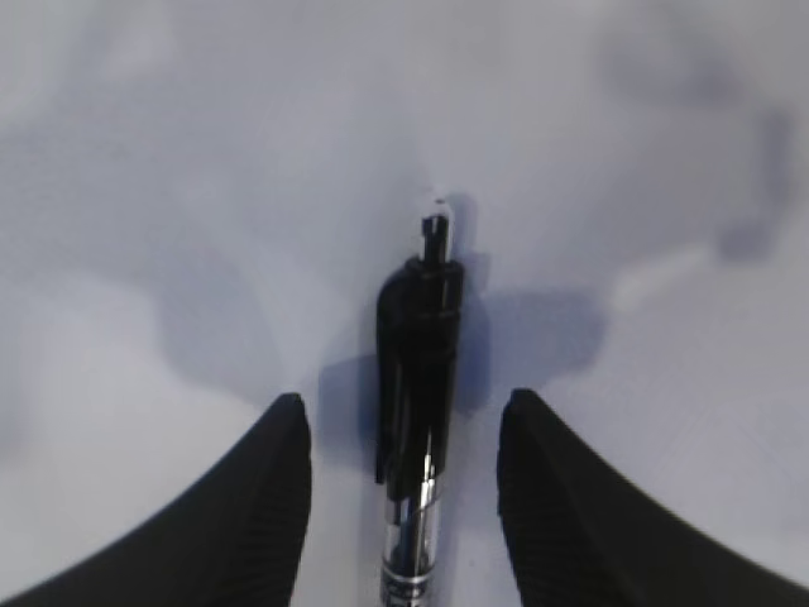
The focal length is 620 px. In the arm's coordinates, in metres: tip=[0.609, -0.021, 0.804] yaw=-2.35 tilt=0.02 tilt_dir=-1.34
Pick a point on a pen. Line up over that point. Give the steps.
Pen: at (417, 381)
Going straight down, the gripper lands at: (401, 410)
Offset right in the picture ≈ 0.004 m
Offset up in the picture ≈ 0.006 m
Picture right, in the arm's axes = (cos(yaw), sin(yaw)) = (cos(-2.35), sin(-2.35)) = (-0.703, -0.711)
Picture up, in the arm's axes = (-sin(yaw), cos(yaw)) = (0.711, -0.703)
Move = offset right · picture right + offset up · picture up = 0.004 · (-0.703, -0.711) + 0.006 · (0.711, -0.703) = (0.001, -0.007) m
Target = tip + move = (0.609, -0.021) + (0.001, -0.007) = (0.610, -0.028) m
Distance to move = √(0.001² + (-0.007)²) = 0.007 m
Lined up to begin with (within 0.02 m)? 0.007 < 0.02, so yes
